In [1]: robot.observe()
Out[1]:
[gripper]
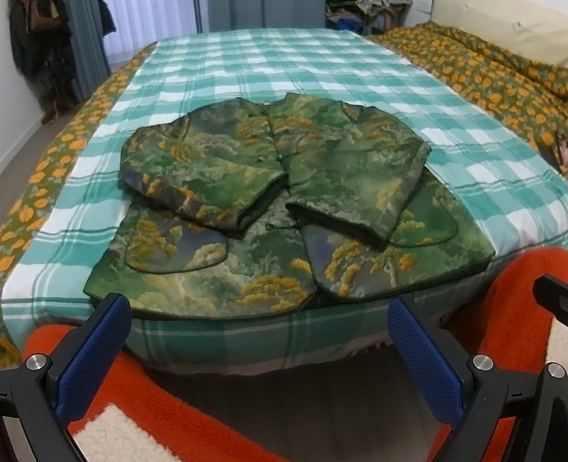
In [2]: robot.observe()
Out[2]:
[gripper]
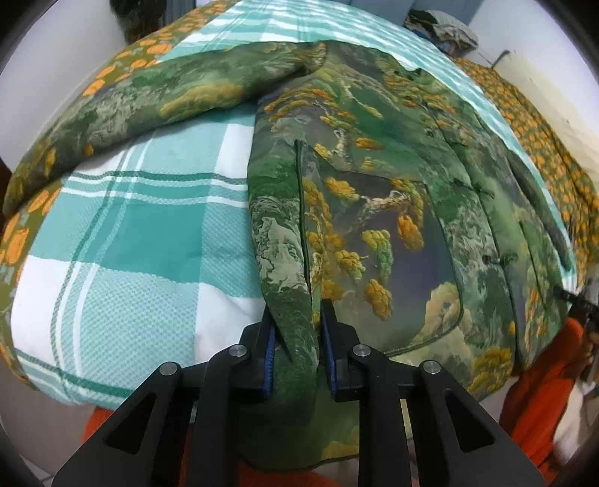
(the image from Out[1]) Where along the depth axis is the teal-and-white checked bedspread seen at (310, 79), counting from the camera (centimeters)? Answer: I'd estimate 96.0 cm.
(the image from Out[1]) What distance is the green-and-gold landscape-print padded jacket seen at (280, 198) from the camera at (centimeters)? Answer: Depth: 46.7 cm.
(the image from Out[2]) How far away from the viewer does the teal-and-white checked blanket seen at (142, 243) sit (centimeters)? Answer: Maybe 14.4 cm.
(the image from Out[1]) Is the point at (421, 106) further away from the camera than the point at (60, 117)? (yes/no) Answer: No
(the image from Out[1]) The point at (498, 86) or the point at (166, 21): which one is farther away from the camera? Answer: It's the point at (166, 21).
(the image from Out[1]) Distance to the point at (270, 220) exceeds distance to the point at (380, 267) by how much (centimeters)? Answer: Close to 6.4 cm.
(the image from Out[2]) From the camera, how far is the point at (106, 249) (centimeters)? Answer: 12.7 cm or so.
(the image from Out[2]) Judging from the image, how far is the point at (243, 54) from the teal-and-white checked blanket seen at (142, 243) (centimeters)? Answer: It's about 30.1 cm.
